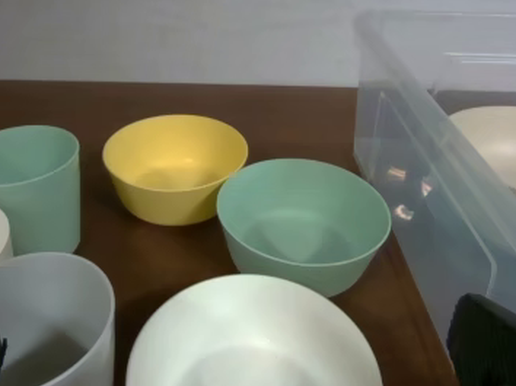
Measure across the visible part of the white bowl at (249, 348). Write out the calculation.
True size ≈ 11.7 cm
Edge pixels: (134, 345), (368, 345)
Size in pixels = 368 - 134 = 234 px
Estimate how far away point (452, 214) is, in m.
0.261
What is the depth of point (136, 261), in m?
0.348
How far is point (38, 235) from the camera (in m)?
0.321
